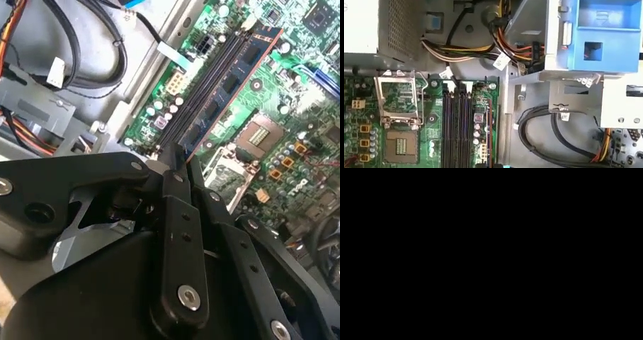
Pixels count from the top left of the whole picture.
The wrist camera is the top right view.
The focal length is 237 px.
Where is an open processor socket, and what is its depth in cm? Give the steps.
Position in the image: (401, 143)
Edge pixels: (385, 146), (418, 147)
Size in the image = √((418 − 385)² + (147 − 146)²) = 33 px
True size ≈ 4.2 cm
Distance from the camera = focal length × true size ÷ size in the image = 237 × 4.2 ÷ 33 = 30.2 cm
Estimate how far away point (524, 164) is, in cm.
31.3
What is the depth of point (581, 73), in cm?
15.4
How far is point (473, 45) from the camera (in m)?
0.29
